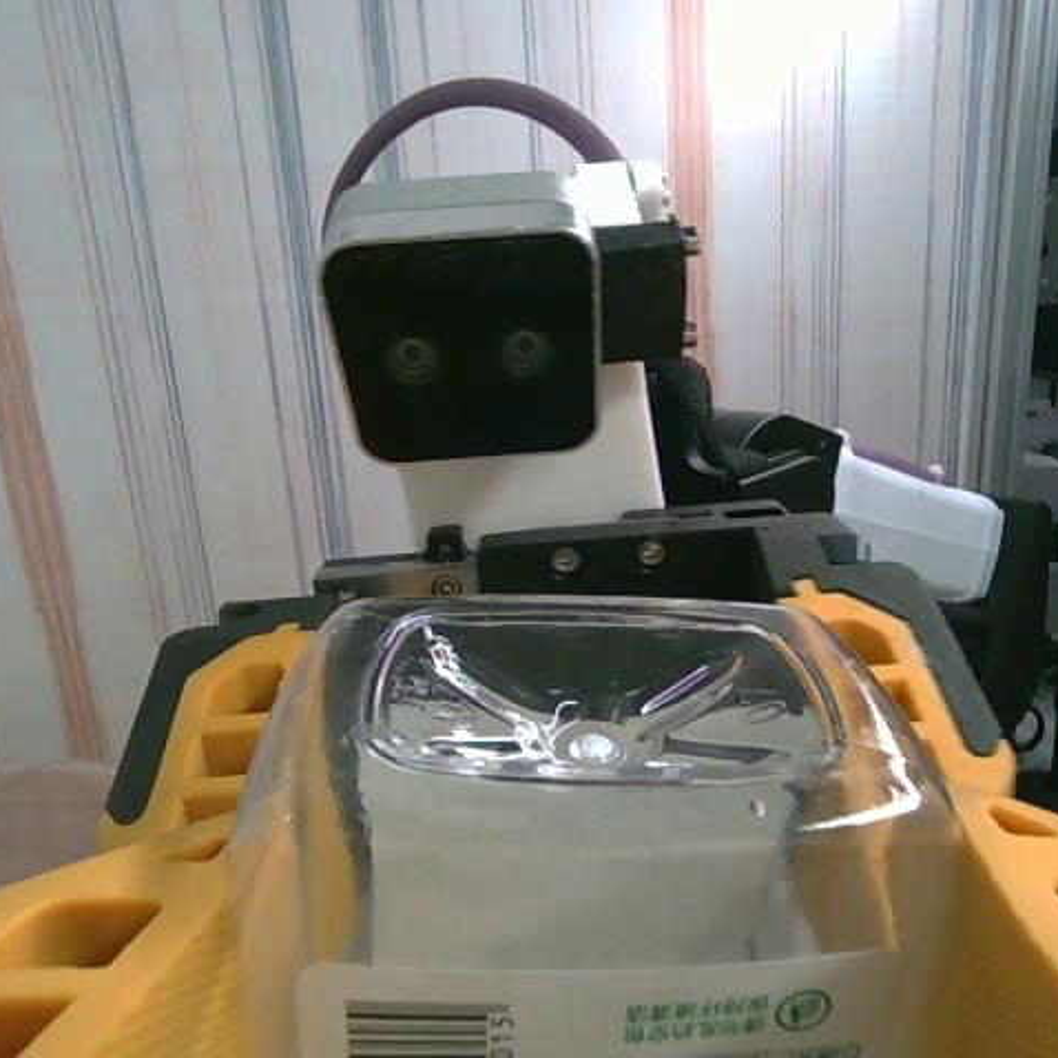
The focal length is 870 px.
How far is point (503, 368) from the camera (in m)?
0.142
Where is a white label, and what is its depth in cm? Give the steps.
Location: (835, 1003)
Edge pixels: (299, 1004), (899, 1004)
Size in pixels = 899 − 299 = 600 px
Physical size ≈ 5.2 cm
Distance from the camera = focal length × physical size ÷ size in pixels = 870 × 5.2 ÷ 600 = 7.5 cm
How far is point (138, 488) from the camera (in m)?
0.671
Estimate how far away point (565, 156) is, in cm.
65.1
